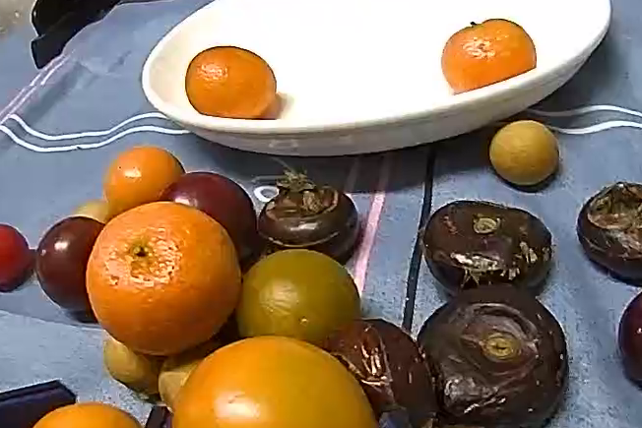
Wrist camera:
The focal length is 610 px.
- Toward the plate at x=351, y=33: must the red cherry tomato at x=0, y=255 shift left or right in the frame?
- right
- If the camera stays put, does the dull orange fruit at x=164, y=264 need to go right or left to end up horizontally centred?
- right
- As the camera sees it, how much left or right, up or down, and forward or back does the plate at x=351, y=33 need to travel to get to the mandarin at x=229, y=82?
- left: 7 centimeters; down: 6 centimeters; back: 8 centimeters
- From what you can see, is the dull orange fruit at x=164, y=264 narrow enough to fit between fingers opened to 10 centimeters? Reply YES or NO.
- YES
- With respect to the picture, does the mandarin head down or up to reach the dull orange fruit at x=164, y=264?
- down
